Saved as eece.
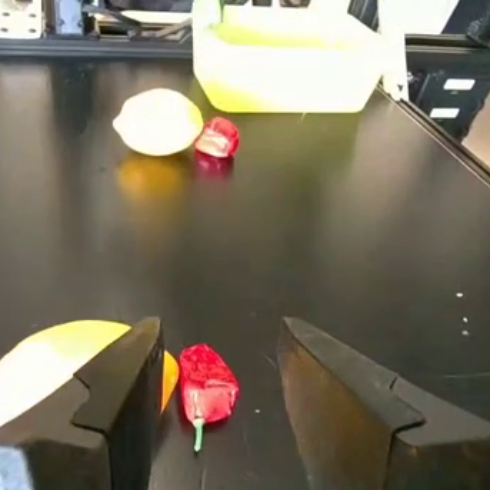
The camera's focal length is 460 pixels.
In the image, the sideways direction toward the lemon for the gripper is left.
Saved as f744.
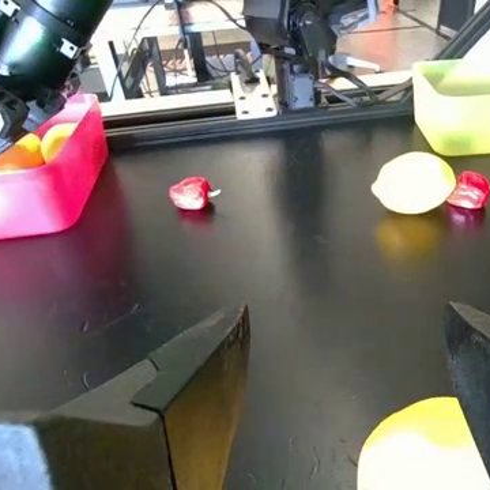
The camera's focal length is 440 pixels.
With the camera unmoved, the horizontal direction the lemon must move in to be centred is left.
